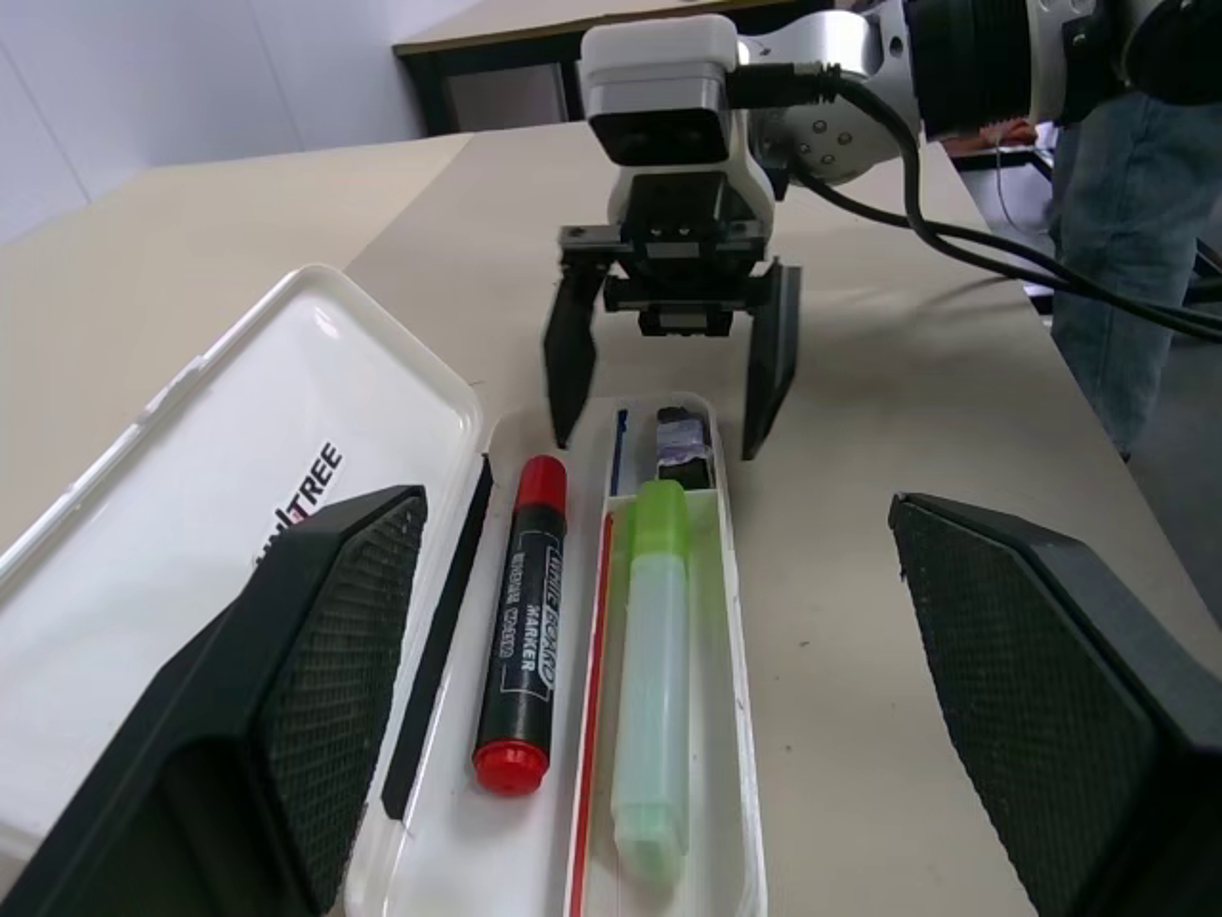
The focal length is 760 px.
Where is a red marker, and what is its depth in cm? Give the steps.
Position in the image: (520, 619)
Edges: (498, 621), (559, 630)
Size in the image = √((559 - 498)² + (630 - 621)²) = 62 px
True size ≈ 1.7 cm
Distance from the camera = focal length · true size / size in the image = 760 · 1.7 / 62 = 20.8 cm
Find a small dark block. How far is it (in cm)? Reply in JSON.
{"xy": [678, 446], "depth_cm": 27.4}
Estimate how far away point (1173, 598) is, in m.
0.21
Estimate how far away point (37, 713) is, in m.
0.14
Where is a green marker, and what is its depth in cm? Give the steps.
Position in the image: (653, 669)
Edges: (622, 683), (689, 684)
Size in the image = √((689 - 622)² + (684 - 683)²) = 67 px
True size ≈ 1.7 cm
Distance from the camera = focal length · true size / size in the image = 760 · 1.7 / 67 = 19.3 cm
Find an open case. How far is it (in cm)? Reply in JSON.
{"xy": [174, 554], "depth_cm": 17.4}
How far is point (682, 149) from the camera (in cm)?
24.1
